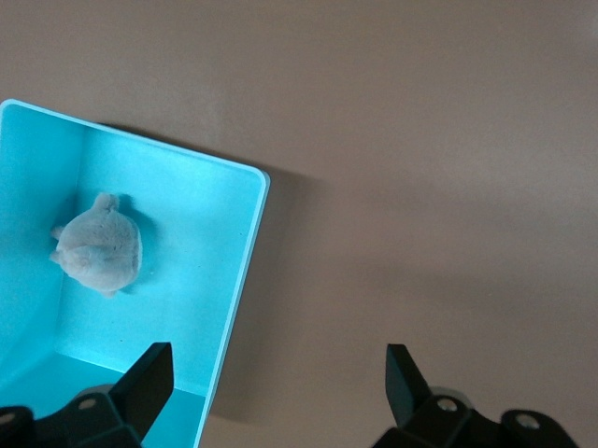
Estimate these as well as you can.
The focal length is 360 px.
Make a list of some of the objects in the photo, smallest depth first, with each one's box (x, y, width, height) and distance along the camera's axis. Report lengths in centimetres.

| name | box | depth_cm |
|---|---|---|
| gray plush toy | [50, 193, 92, 105] | 35.6 |
| blue plastic bin | [0, 100, 269, 348] | 42.2 |

